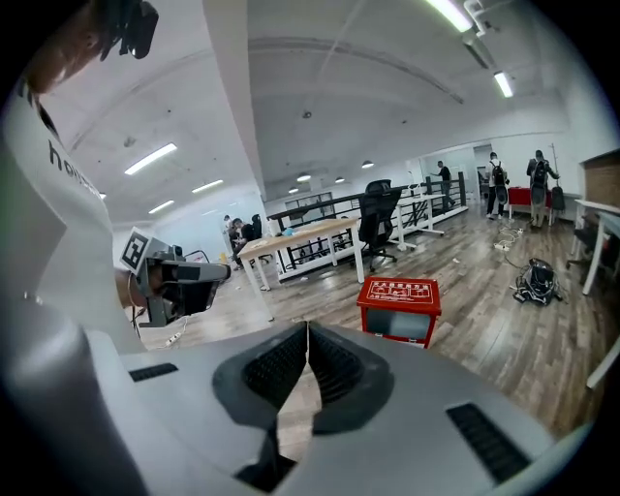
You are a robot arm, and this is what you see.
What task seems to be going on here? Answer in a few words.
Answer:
Recording handheld gripper demonstrations
Which has more distance from the camera: pixel column 421, row 238 or pixel column 294, row 232?
Answer:
pixel column 421, row 238
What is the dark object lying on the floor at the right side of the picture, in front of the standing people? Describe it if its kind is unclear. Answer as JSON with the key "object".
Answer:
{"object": "a dark bundle that looks like a backpack or bag, with straps or cables"}
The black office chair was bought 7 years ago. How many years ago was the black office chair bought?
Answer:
The black office chair was bought 7 years ago.
Does the camera see pixel column 434, row 242 from a shorter distance than pixel column 242, row 128? Return a boolean.
Answer:
false
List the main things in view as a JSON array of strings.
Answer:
["gripper jaws", "red box", "office chair", "tables", "people", "black railing", "ceiling lights", "wood-look floor", "dark bundle on the floor", "person in a white top", "handheld device with a square marker"]
How far away from the viewer does the point near column 399, row 306 sit (centimetres)? Round it. Leave out the unit.
Answer:
53
Tell me the distance from the viewpoint to pixel column 352, row 298. (Unit: centimetres) Round it. Leave out the unit.
Answer:
144
